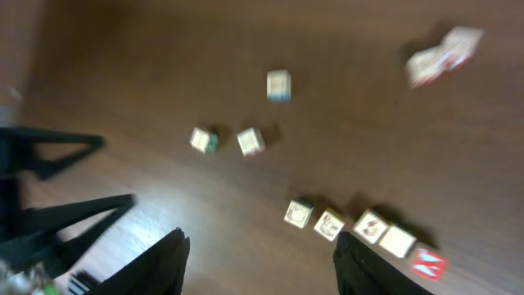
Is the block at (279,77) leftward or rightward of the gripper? right
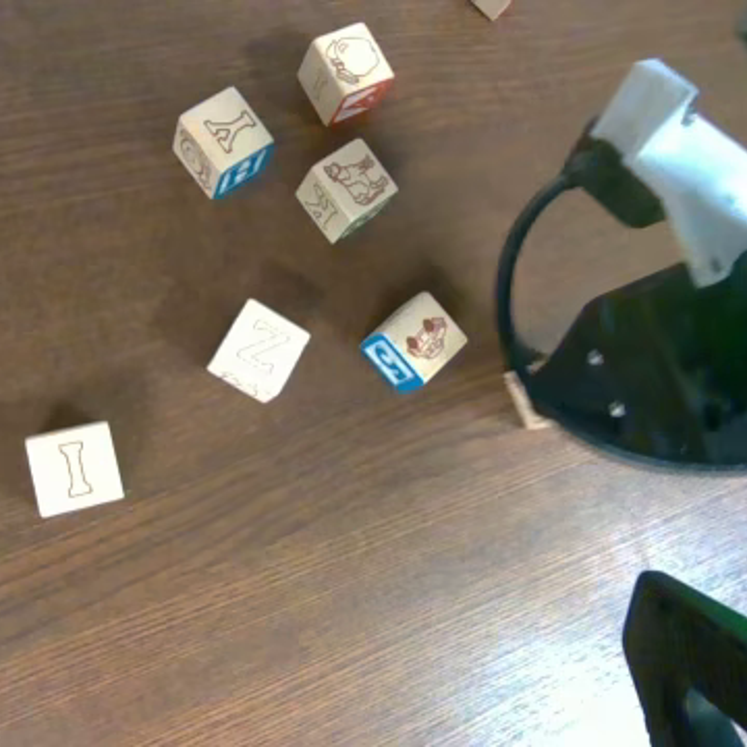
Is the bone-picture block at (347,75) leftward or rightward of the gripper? right
